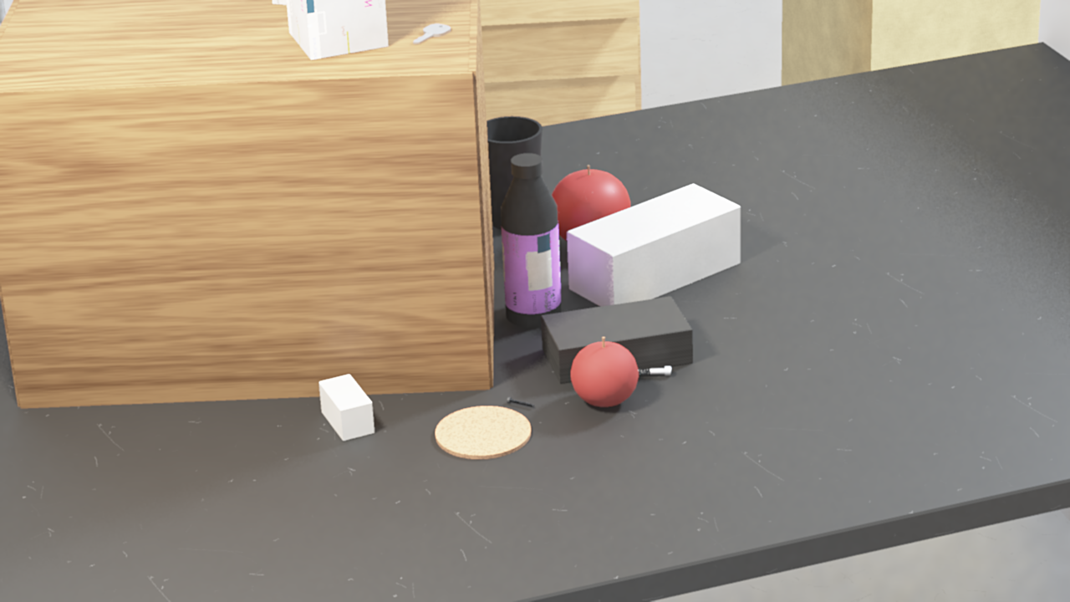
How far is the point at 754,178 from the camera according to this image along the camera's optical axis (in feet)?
8.66

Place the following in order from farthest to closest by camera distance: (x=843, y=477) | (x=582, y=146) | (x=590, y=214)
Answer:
(x=582, y=146), (x=590, y=214), (x=843, y=477)

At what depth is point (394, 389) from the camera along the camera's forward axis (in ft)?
7.40

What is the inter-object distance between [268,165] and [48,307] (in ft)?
0.82

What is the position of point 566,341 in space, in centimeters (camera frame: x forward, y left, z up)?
(225.5, -2.9, -3.8)

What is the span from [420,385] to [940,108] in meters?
0.84

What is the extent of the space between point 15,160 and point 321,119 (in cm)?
27.4

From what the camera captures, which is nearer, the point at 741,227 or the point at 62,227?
the point at 62,227

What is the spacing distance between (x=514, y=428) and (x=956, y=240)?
0.57m

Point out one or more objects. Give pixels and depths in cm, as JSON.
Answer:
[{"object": "coaster", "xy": [483, 432], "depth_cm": 218.0}, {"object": "box", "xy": [654, 247], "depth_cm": 237.7}]

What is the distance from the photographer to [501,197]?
2529 millimetres

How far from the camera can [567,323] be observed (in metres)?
2.29

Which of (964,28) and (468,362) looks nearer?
(468,362)

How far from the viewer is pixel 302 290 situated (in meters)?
2.21

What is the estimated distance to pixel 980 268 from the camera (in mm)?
2432

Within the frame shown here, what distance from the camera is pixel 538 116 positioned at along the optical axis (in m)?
3.71

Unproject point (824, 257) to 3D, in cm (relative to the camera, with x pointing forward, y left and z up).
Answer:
(246.6, -29.4, 4.4)

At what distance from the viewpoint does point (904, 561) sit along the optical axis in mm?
3049
